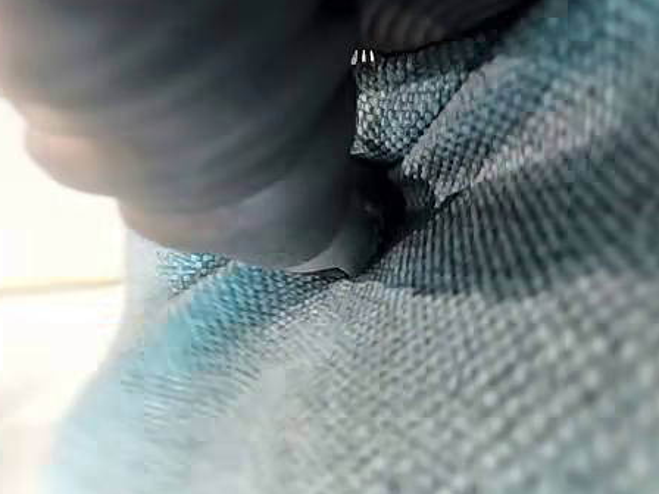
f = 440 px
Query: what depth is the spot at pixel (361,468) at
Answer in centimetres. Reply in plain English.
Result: The estimated depth of the spot at pixel (361,468) from the camera is 7.2 centimetres.
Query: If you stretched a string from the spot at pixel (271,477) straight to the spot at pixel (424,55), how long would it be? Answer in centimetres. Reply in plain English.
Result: As the crow flies, the spot at pixel (271,477) to the spot at pixel (424,55) is 8.5 centimetres.
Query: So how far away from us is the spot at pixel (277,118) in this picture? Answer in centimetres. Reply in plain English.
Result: The distance between the lens and the spot at pixel (277,118) is 6.6 centimetres.
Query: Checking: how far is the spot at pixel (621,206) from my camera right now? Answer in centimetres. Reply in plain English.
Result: In camera coordinates, the spot at pixel (621,206) has a depth of 5.8 centimetres.
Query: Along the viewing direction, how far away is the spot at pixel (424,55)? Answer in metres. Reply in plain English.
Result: Measured from the camera, the spot at pixel (424,55) is 0.076 metres away.
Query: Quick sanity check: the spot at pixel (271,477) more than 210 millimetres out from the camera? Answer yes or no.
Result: no
